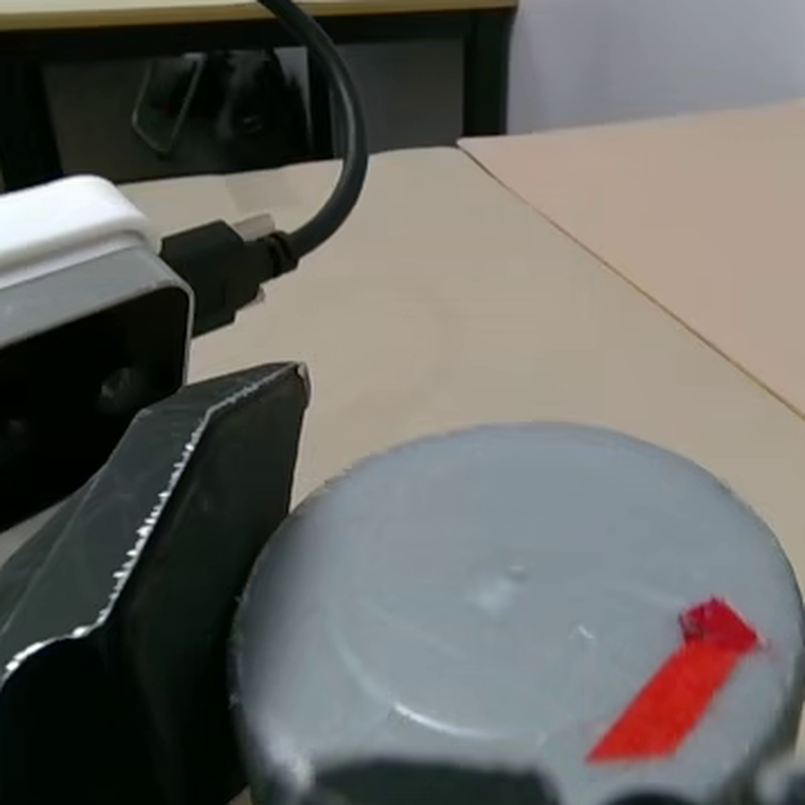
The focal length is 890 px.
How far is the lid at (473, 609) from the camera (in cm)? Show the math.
Physical span: about 4.5 cm
Opposite edges: (257, 569), (804, 672)
Apparent span = sqrt((804 - 257)^2 + (672 - 569)^2) = 557 px
Depth = focal length * physical span / apparent span = 890 * 4.5 / 557 = 7.2 cm
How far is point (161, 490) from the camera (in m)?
0.066
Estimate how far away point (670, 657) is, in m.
0.070
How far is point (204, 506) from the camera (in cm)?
7.0
